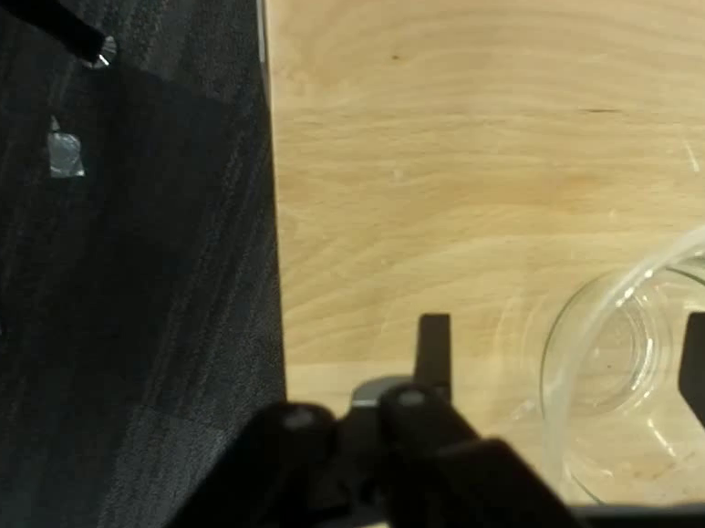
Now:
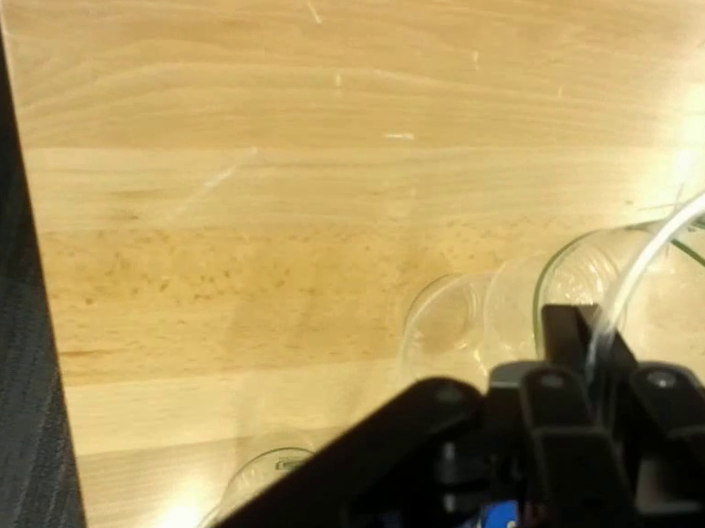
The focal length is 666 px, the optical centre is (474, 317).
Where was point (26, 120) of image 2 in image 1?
[297, 327]
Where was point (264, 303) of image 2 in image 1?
out of view
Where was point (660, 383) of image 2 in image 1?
on the gripper
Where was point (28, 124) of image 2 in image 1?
[299, 331]
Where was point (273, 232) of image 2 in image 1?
[610, 469]
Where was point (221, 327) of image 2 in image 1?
out of view
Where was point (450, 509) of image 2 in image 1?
on the gripper
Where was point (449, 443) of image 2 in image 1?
on the gripper
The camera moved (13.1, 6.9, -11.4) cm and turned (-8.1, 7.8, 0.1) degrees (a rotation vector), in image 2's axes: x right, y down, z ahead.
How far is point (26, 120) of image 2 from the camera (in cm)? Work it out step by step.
Match in image 1: (297, 327)
Lens distortion: small
Without the rotation = (297, 327) rotated by (8.1, -7.8, -0.1) degrees = (194, 231)
Disparity in x = 194 - 26 = 168 px
Pixels from centre = 194 - 474 = -280 px
Depth = (focal length * move right - pixels from centre * move ahead) / disparity = (666 * 13.1 - (-280) * (-11.4)) / 168 = (8724.6 - 3192) / 168 = 5532.6 / 168 = 32.9 cm
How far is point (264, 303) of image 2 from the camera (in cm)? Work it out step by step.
Match in image 1: out of view, so can't triangulate
Estimated depth ~ 38.9 cm
